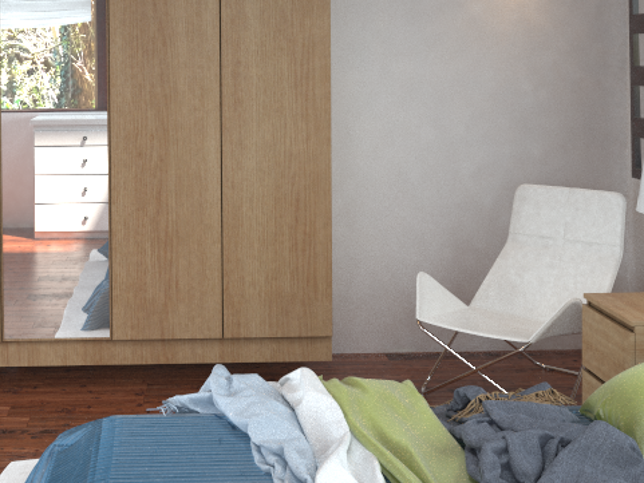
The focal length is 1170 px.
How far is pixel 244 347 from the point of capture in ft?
15.7

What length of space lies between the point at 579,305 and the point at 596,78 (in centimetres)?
142

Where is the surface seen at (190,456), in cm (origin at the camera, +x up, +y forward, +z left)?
(-56, 317, 35)

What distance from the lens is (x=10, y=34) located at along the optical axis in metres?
4.44

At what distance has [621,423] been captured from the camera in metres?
3.27

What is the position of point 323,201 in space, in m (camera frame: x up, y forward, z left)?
(0.16, 4.70, 0.00)

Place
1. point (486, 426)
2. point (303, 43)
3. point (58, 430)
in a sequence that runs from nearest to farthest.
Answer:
point (486, 426), point (58, 430), point (303, 43)

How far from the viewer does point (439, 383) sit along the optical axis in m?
4.98

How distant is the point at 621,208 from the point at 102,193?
2.04 meters

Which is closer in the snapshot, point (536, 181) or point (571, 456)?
point (571, 456)

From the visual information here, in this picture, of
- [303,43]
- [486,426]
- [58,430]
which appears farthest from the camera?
[303,43]

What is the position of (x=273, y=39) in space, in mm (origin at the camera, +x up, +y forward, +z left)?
(797, 4568, 188)

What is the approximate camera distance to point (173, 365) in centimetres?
517

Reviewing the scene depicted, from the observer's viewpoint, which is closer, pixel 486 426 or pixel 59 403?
pixel 486 426

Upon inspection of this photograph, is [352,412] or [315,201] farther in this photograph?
[315,201]

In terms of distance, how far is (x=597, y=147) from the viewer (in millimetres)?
5425

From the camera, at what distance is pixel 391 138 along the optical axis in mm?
5298

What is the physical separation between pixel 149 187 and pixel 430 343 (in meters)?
1.60

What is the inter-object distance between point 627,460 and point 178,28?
253cm

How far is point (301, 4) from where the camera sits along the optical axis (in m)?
4.56

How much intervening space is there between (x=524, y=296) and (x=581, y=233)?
13.6 inches

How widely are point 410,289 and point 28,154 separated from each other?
1867 millimetres

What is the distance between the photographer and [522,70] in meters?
5.33
